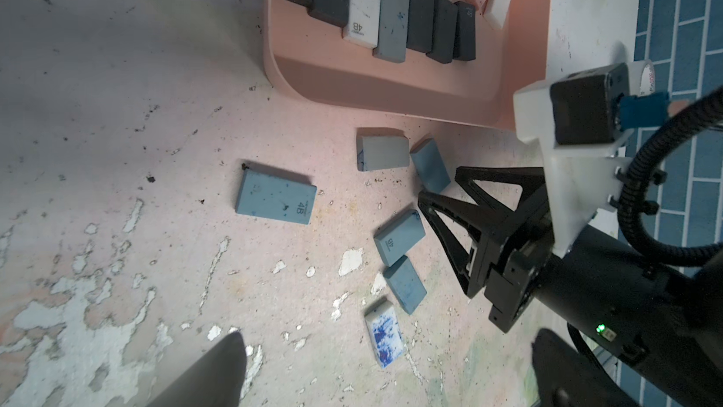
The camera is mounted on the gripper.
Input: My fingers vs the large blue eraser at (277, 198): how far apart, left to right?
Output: 6.8 centimetres to the left
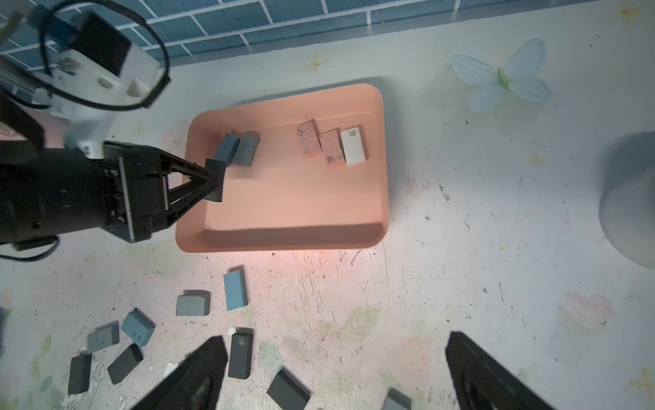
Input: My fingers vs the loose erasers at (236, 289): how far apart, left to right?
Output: 12.4 centimetres to the left
